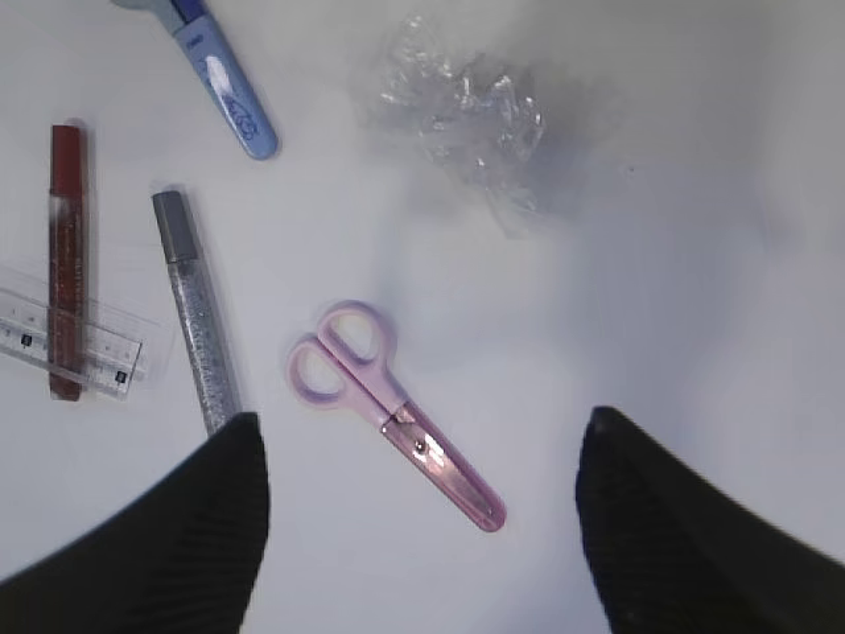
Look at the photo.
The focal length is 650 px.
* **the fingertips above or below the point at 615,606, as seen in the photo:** above
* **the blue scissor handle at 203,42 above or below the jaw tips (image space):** above
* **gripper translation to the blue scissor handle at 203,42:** left by 92 millimetres / up by 54 millimetres / forward by 216 millimetres
